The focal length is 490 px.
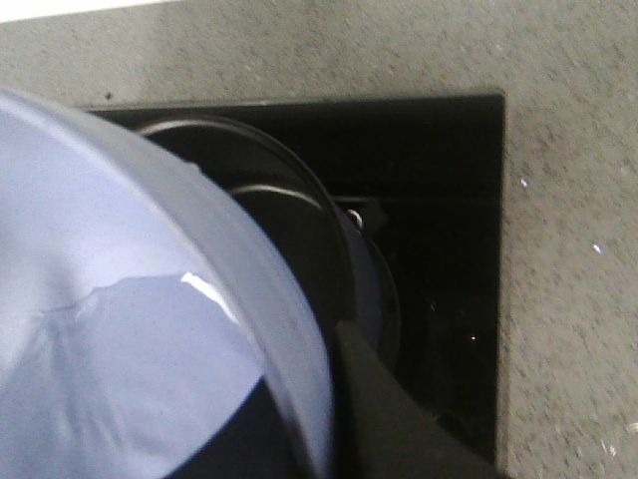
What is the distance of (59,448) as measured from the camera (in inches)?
6.19

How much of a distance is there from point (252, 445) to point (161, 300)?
0.319ft

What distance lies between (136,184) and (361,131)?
0.962 ft

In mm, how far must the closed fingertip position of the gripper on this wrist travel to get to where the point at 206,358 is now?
54

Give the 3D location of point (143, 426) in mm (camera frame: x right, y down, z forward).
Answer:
(-58, 63, 158)

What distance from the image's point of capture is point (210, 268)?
8.1 cm

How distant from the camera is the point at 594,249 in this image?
0.30m

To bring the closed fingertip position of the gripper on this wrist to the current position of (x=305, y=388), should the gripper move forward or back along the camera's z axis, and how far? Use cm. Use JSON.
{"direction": "back", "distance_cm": 3.0}

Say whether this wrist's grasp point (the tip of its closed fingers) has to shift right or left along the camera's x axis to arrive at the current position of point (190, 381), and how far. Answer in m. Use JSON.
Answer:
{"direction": "left", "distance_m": 0.043}

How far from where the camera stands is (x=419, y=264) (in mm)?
327

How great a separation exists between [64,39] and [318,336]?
0.51 m

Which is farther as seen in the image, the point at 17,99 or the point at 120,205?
the point at 120,205

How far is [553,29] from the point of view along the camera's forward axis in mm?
337

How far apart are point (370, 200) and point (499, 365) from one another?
0.447 ft

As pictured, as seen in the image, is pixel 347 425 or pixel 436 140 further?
pixel 436 140

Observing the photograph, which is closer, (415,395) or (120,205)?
(120,205)

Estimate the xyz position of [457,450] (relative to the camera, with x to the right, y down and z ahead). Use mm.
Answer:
(18, 30, 67)

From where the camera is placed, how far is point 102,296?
160mm

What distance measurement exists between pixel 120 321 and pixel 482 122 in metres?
0.27

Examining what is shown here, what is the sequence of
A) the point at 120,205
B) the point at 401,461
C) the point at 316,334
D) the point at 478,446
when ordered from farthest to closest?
the point at 478,446
the point at 120,205
the point at 316,334
the point at 401,461

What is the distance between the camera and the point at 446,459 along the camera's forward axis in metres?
0.06

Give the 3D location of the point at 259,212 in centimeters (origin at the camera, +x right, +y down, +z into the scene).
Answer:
(-4.1, -1.1, 31.5)

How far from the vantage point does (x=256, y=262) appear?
96 millimetres

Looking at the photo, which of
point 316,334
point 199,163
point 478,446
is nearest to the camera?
point 316,334

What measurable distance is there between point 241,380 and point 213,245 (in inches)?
3.14

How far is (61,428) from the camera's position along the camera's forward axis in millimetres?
159

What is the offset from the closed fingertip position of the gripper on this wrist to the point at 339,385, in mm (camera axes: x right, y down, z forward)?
(2, -2, -25)
